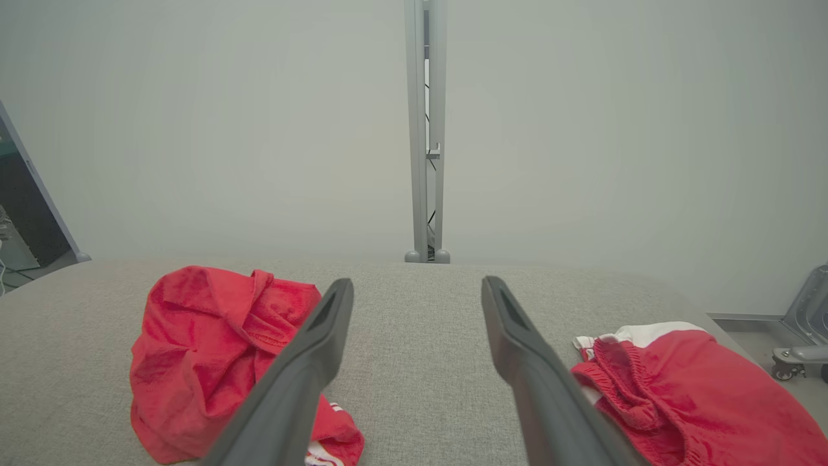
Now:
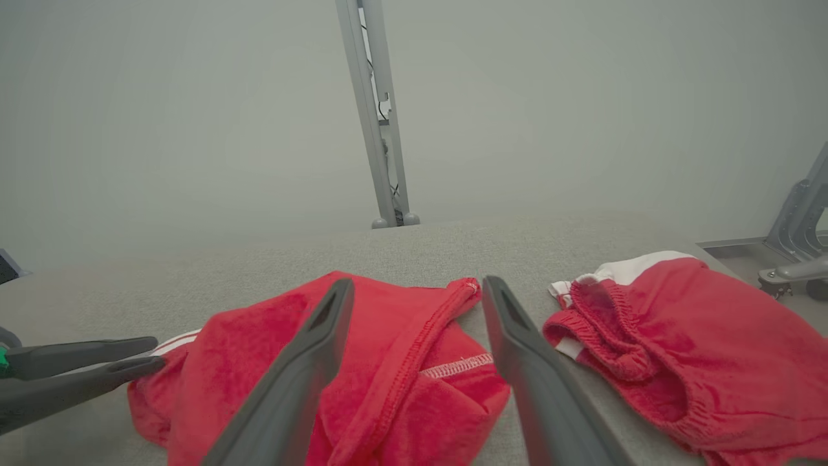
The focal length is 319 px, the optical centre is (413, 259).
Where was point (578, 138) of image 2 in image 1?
[607, 202]
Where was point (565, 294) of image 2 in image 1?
[588, 348]
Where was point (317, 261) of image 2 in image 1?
[366, 286]
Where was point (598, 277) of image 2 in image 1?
[618, 337]
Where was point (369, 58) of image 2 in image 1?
[427, 113]
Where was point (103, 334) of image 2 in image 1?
hidden
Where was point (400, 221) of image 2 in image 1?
[431, 256]
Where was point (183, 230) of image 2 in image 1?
[233, 237]
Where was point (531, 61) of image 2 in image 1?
[571, 130]
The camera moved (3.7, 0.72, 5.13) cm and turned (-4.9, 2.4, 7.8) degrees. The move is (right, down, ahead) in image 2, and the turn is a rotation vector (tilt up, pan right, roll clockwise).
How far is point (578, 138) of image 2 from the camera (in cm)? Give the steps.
Match in image 1: (607, 202)
Lens distortion: small
Without the rotation = (607, 202) rotated by (4.9, -2.4, -7.8) degrees = (582, 150)
Disparity in y = 150 − 138 = 12 px
Pixels from centre = 150 − 259 = -109 px
Depth = (focal length × move down − pixels from centre × move ahead) / disparity = (319 × 0.72 − (-109) × 5.13) / 12 = (229.68 − (-559.17)) / 12 = 788.85 / 12 = 65.7 cm
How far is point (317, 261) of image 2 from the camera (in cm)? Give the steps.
Match in image 1: (366, 286)
Lens distortion: small
Without the rotation = (366, 286) rotated by (4.9, -2.4, -7.8) degrees = (355, 266)
Disparity in x = 355 − 317 = 38 px
Pixels from centre = 355 − 413 = -58 px
Depth = (focal length × move right − pixels from centre × move ahead) / disparity = (319 × 3.7 − (-58) × 5.13) / 38 = (1180.3 − (-297.54)) / 38 = 1477.84 / 38 = 38.9 cm
